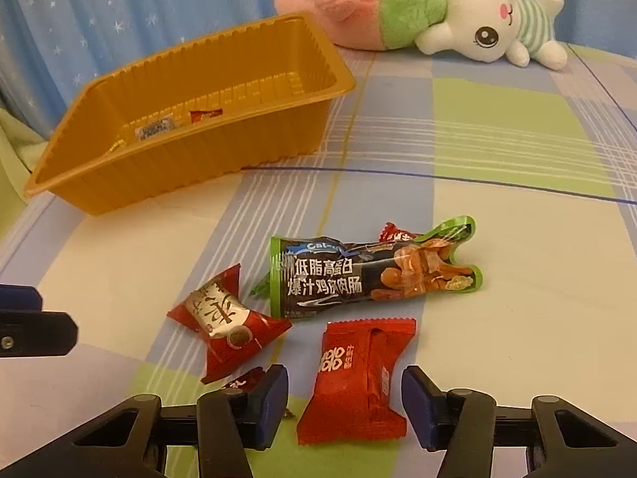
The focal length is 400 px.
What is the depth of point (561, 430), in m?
0.076
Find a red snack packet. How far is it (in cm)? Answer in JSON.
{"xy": [349, 404], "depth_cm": 16.2}
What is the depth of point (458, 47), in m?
0.398
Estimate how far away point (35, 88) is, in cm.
81.7
